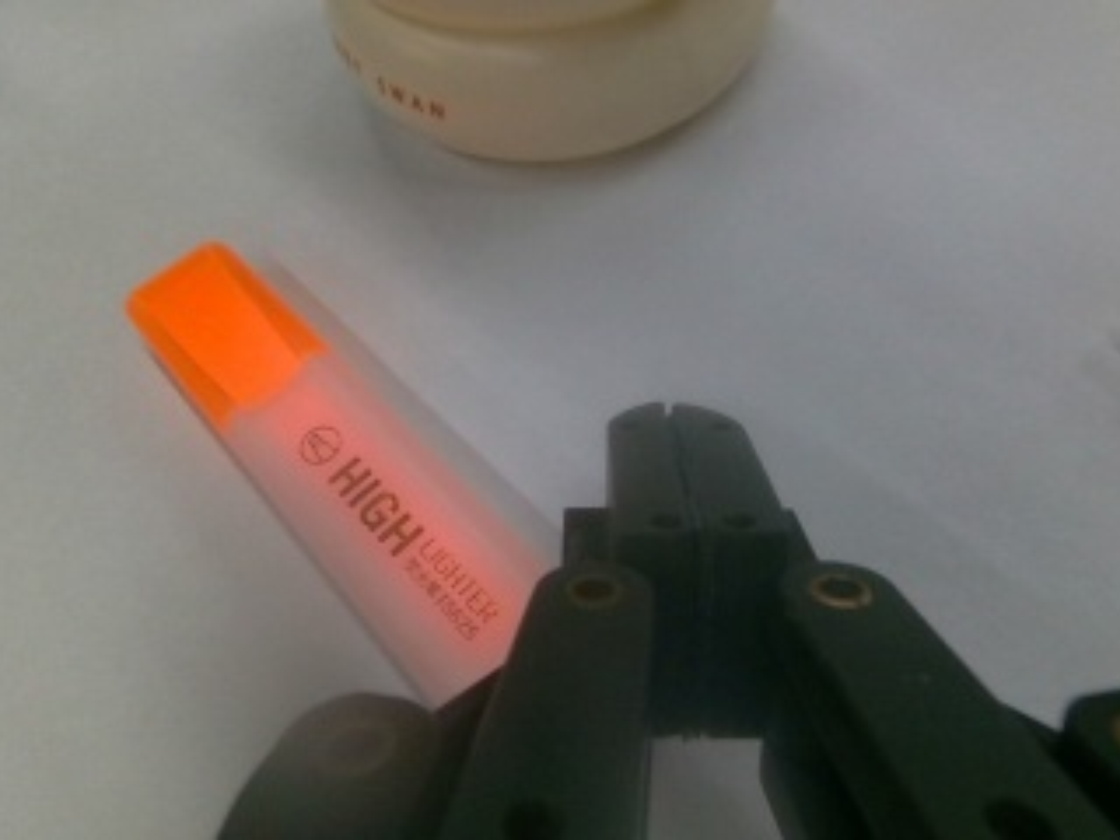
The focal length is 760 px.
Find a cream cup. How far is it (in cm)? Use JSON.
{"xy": [544, 68], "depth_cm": 14.3}
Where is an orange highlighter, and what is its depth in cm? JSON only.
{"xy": [334, 460], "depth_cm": 12.3}
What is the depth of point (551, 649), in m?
0.06
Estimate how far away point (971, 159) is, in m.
0.16
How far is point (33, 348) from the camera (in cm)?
15.8
